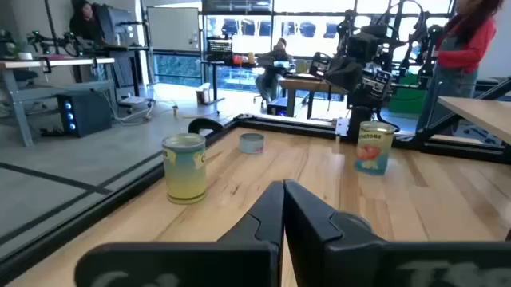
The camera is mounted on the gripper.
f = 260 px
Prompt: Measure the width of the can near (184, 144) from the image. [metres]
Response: 0.063 metres

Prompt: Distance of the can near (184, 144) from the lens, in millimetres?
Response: 396 millimetres

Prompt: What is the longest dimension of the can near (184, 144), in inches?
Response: 4.5 inches

